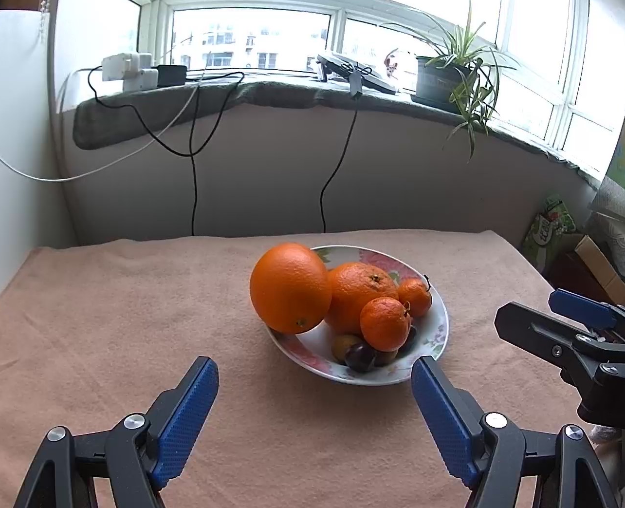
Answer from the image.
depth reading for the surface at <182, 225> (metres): 0.51
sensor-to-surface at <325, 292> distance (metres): 0.22
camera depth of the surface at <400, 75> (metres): 1.09
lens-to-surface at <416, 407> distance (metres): 0.21
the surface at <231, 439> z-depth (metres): 0.18
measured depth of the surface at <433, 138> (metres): 0.53
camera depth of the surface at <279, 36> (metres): 1.01
